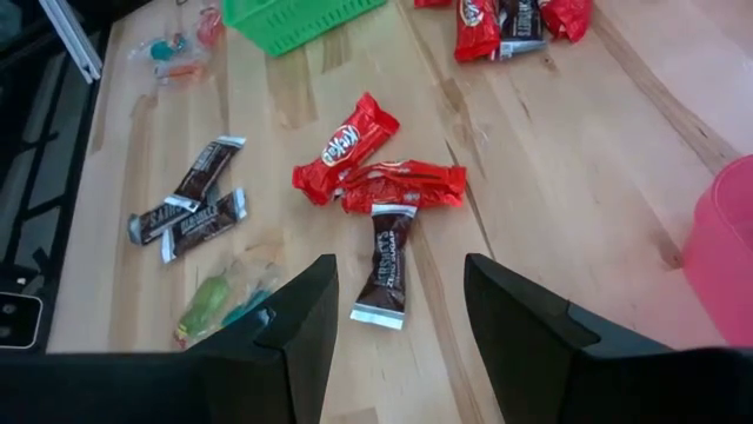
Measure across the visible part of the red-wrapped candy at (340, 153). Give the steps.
Physical size ≈ 8.1 cm
Opposite edges: (304, 192), (382, 110)
Apparent size = √((382 − 304)² + (192 − 110)²) = 113 px
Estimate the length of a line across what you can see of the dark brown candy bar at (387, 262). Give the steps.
Physical size ≈ 7.3 cm
Opposite edges: (375, 324), (399, 205)
Apparent size = √((399 − 375)² + (324 − 205)²) = 121 px
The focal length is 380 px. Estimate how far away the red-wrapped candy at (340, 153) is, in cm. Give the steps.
Depth = focal length × physical size / apparent size = 380 × 8.1 / 113 = 27.2 cm
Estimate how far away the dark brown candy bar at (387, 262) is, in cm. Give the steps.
Depth = focal length × physical size / apparent size = 380 × 7.3 / 121 = 22.9 cm
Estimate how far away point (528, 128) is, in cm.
24.6
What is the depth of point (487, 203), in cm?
23.5
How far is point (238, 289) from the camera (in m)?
0.27
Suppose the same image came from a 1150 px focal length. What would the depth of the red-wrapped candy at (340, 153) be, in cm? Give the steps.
Depth = focal length × physical size / apparent size = 1150 × 8.1 / 113 = 82.4 cm
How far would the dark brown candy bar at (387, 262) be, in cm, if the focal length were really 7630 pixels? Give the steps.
Depth = focal length × physical size / apparent size = 7630 × 7.3 / 121 = 460.3 cm
